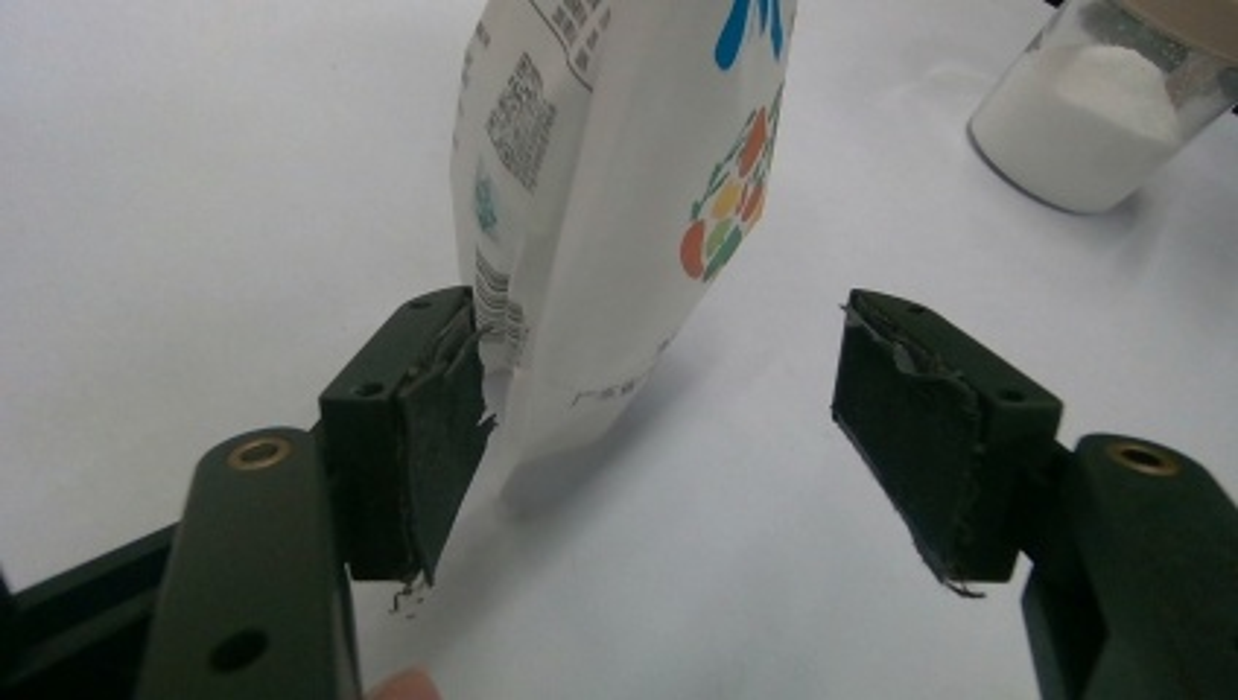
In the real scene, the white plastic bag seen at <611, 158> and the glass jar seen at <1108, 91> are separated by 271 mm, point to point.
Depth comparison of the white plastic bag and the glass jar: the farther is the glass jar.
